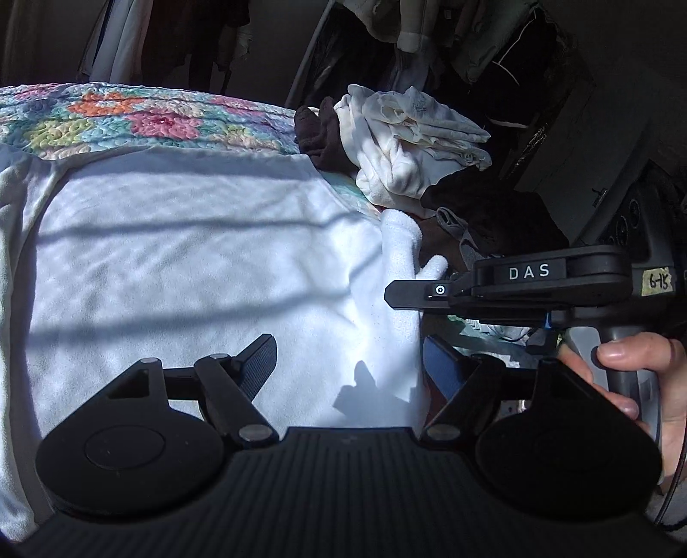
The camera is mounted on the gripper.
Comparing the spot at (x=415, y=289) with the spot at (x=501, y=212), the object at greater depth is the spot at (x=501, y=212).
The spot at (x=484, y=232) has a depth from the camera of 367 mm.
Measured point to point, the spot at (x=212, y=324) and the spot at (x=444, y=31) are 1243 mm apart.
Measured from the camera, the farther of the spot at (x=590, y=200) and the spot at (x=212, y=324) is the spot at (x=590, y=200).
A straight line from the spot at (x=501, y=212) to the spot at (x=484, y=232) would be 47 mm long.
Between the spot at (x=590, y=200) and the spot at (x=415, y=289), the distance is 3070 mm.
